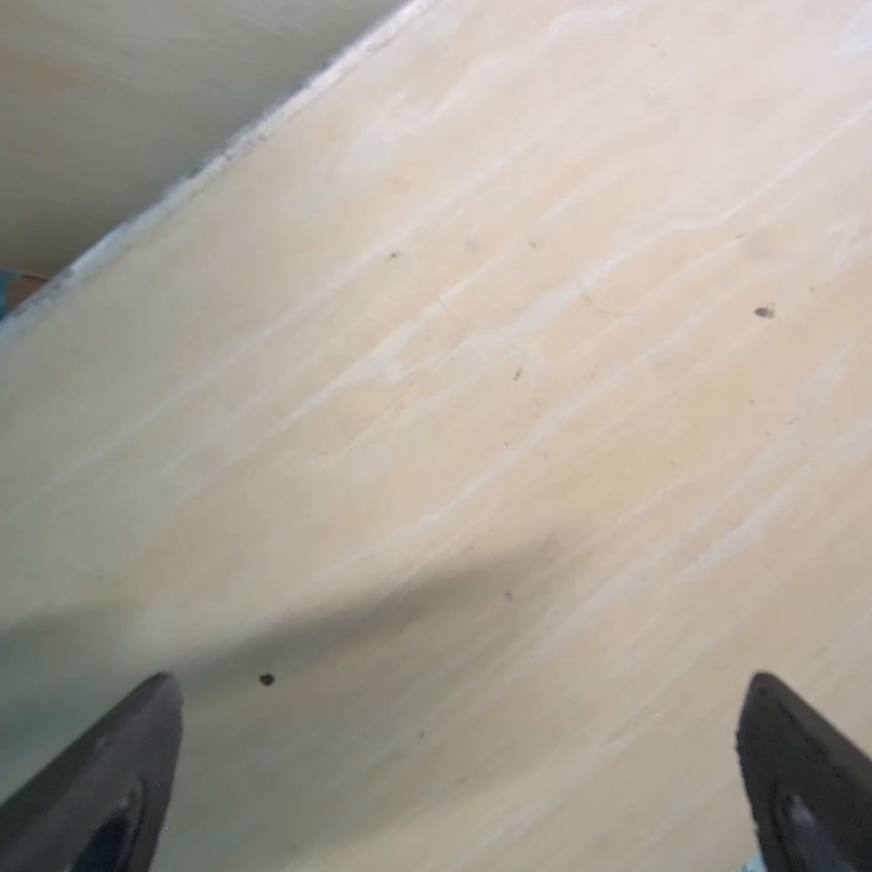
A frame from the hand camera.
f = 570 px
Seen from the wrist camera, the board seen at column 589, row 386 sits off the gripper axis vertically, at 3 cm up.
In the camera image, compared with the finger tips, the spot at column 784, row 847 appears lower.
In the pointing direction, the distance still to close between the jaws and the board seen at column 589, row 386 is 5 cm.
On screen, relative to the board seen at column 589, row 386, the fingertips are lower.
